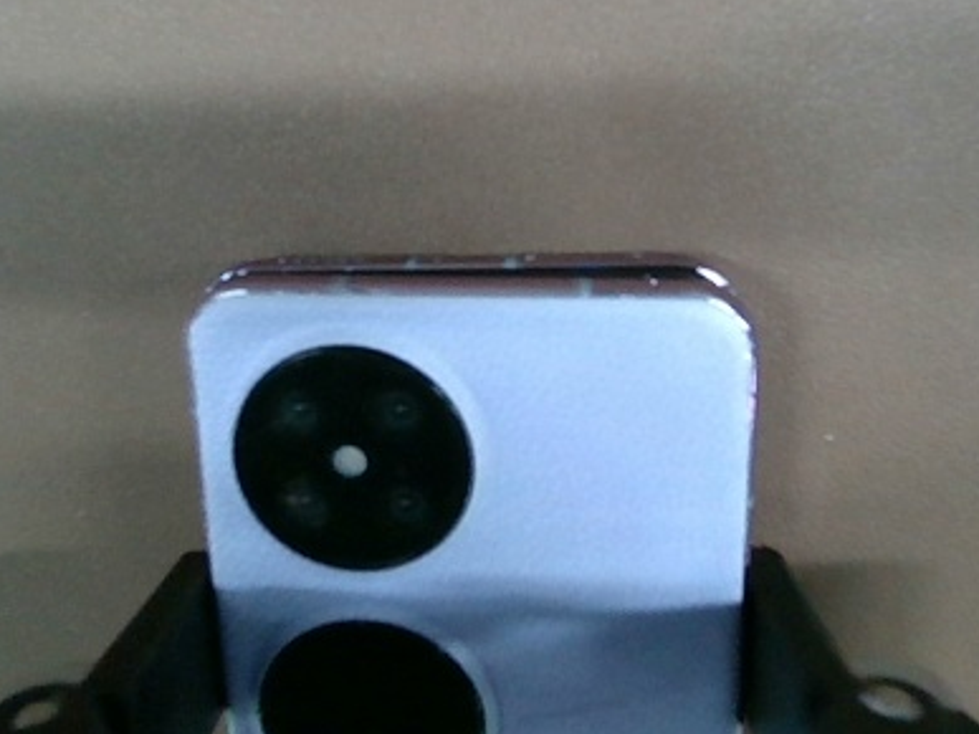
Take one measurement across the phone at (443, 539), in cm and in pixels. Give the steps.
Physical span: about 6.9 cm
Edge pixels: (209, 541), (748, 538)
Span in pixels = sqrt((748 - 209)^2 + (541 - 538)^2) = 539 px
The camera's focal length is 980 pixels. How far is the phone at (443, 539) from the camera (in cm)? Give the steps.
Distance from the camera = focal length * physical span / span in pixels = 980 * 6.9 / 539 = 12.5 cm
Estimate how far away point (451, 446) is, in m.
0.12
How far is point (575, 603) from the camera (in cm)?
12.6
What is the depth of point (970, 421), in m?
0.13
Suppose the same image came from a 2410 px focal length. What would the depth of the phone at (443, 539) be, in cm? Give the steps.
Distance from the camera = focal length * physical span / span in pixels = 2410 * 6.9 / 539 = 30.9 cm
